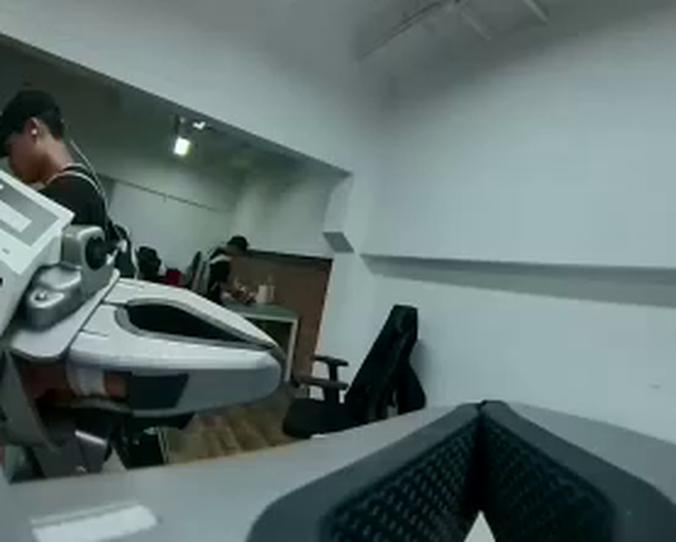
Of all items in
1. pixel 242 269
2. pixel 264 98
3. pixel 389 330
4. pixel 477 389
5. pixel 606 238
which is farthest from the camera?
pixel 242 269

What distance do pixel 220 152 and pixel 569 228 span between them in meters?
5.539

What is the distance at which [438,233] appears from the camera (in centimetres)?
206.7

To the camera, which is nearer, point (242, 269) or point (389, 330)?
point (389, 330)

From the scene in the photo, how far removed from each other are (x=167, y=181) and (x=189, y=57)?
380.2 cm

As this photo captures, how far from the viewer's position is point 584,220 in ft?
4.128

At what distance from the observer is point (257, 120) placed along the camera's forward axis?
251.3cm

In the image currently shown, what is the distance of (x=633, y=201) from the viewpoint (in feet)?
3.508

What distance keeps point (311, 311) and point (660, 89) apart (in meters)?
3.249

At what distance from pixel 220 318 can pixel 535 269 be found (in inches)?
65.26

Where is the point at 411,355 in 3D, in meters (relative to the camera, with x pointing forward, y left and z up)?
(2.295, -0.434, -0.533)

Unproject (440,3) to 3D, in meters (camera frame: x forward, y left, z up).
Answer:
(1.819, -0.486, 1.583)

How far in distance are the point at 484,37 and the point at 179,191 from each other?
16.636 feet

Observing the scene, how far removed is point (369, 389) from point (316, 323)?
159.5 centimetres

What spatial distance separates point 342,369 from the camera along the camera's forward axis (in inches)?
108.20

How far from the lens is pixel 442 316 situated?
210.1 cm

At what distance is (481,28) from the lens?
6.105 ft

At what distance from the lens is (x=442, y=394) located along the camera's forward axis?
2013 mm

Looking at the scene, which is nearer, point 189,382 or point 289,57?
point 189,382

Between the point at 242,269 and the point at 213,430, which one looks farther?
the point at 242,269

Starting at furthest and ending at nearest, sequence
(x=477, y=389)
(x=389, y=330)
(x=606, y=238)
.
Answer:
(x=389, y=330) > (x=477, y=389) > (x=606, y=238)

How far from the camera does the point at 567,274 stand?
4.641 ft

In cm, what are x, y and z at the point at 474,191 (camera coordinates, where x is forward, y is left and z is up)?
(185.9, -71.2, 42.8)
